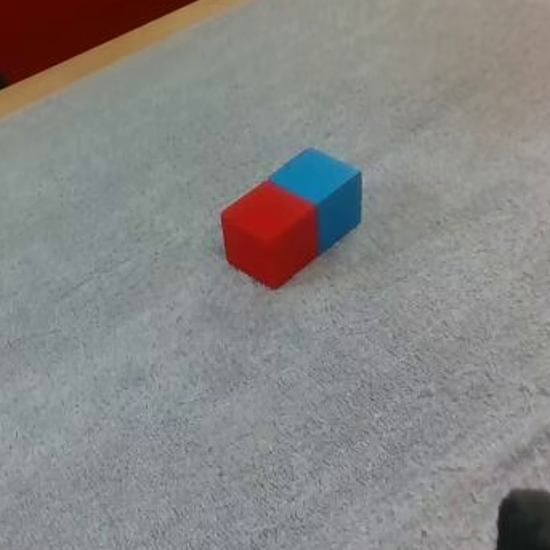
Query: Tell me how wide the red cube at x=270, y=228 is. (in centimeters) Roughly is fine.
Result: about 6 centimeters
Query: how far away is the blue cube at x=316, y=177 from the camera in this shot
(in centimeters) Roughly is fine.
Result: about 57 centimeters
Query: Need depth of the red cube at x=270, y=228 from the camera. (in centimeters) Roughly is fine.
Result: about 54 centimeters
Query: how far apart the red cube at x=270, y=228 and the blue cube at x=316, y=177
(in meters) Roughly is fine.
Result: about 0.05 meters
